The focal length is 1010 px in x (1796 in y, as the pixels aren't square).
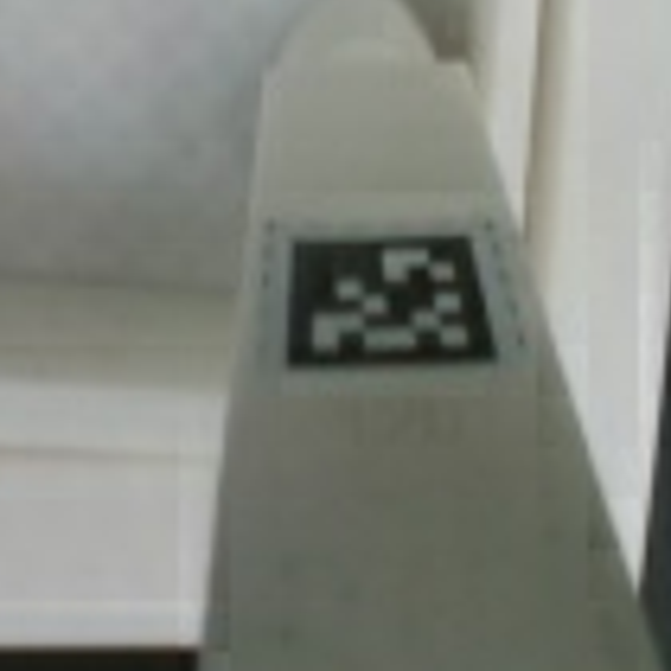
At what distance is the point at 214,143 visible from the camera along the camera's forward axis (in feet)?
0.61

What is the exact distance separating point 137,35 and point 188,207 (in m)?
0.02

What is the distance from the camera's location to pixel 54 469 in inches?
6.62

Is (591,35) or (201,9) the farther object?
(201,9)

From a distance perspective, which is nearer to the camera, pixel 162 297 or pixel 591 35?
pixel 591 35

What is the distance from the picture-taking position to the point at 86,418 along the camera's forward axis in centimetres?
16.7

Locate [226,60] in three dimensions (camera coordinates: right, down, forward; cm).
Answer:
(-2.0, -2.8, 18.3)

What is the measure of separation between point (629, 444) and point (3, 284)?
11.4 centimetres

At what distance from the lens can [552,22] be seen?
0.515 feet

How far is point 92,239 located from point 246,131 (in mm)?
31

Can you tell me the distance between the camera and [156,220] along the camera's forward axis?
18.9cm

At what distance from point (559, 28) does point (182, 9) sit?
6.7cm

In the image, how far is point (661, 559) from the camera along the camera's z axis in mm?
211

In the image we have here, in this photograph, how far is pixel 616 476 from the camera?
175mm

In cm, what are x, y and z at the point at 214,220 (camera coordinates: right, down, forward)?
(-2.3, -1.2, 18.9)

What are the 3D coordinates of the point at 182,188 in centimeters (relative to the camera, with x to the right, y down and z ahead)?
(-2.9, -1.5, 18.7)

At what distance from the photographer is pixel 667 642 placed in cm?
21.5

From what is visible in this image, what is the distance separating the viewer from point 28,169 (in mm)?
185

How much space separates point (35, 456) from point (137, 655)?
0.05 meters

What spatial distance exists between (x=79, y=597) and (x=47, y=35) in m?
0.06

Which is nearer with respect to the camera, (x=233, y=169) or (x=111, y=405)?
(x=111, y=405)
